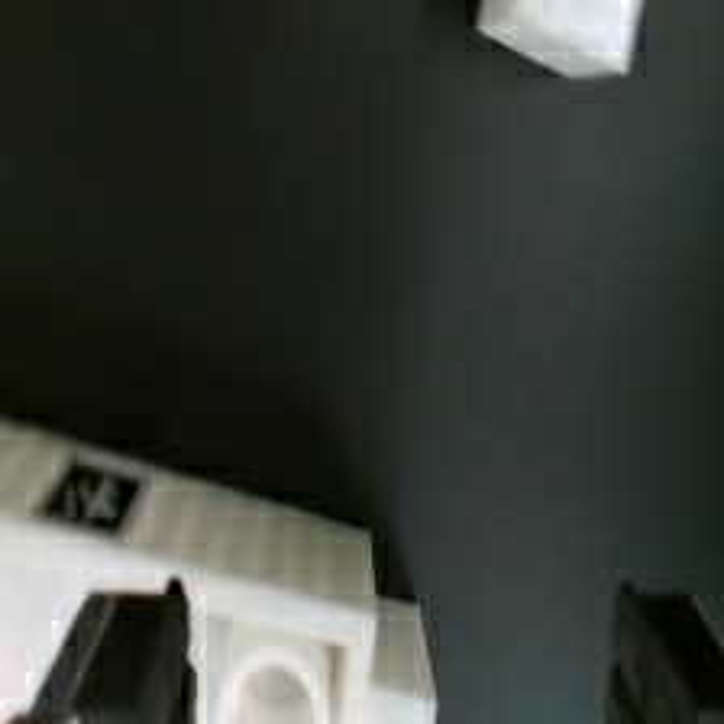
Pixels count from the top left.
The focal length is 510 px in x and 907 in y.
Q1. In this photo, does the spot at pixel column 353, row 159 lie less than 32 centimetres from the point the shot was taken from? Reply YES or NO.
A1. YES

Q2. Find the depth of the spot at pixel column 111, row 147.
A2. approx. 14.8 centimetres

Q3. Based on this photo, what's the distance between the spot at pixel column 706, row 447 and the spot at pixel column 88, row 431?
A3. approx. 20.5 centimetres

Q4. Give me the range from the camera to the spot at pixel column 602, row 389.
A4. approx. 17.1 centimetres

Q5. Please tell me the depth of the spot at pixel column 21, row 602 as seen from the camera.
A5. approx. 15.9 centimetres

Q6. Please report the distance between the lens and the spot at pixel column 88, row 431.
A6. approx. 15.9 centimetres

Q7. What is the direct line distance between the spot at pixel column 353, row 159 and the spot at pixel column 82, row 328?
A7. approx. 8.7 centimetres

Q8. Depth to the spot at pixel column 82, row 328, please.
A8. approx. 15.5 centimetres

